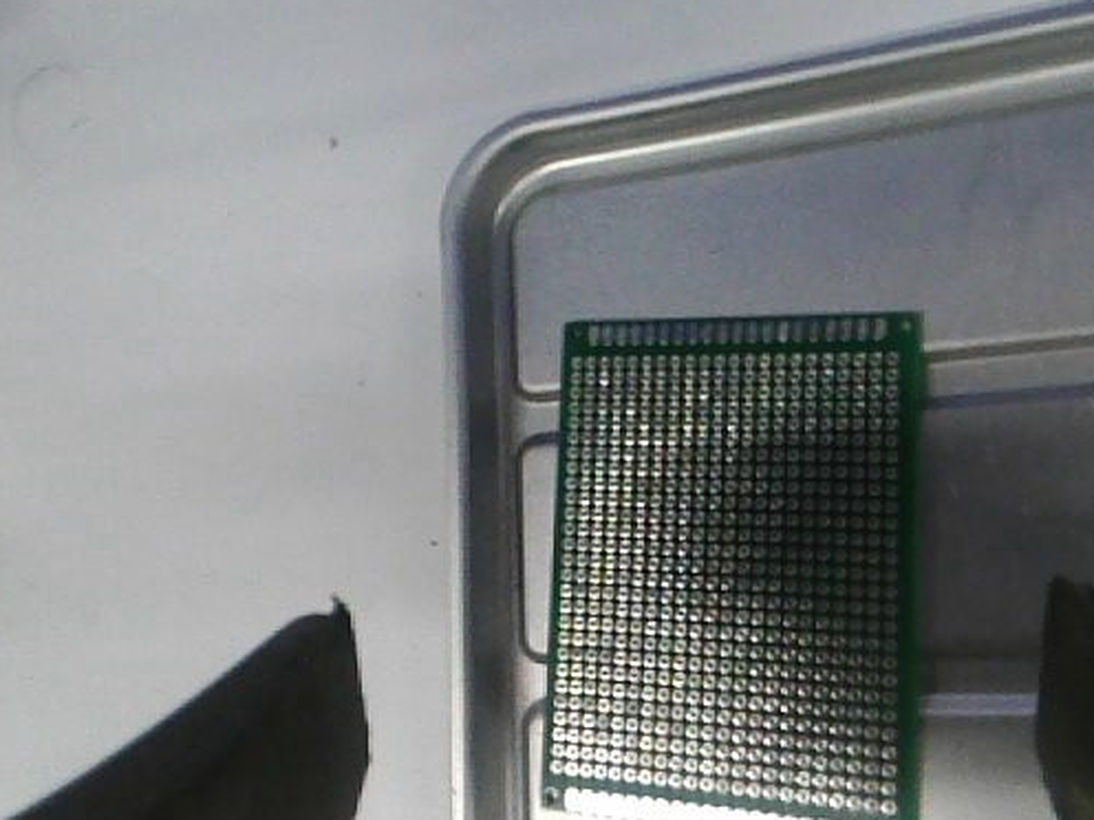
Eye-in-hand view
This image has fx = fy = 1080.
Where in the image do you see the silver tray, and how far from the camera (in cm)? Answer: (x=477, y=543), 18.7 centimetres
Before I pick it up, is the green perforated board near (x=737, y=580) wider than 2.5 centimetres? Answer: Yep.
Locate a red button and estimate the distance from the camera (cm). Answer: Not in the image.
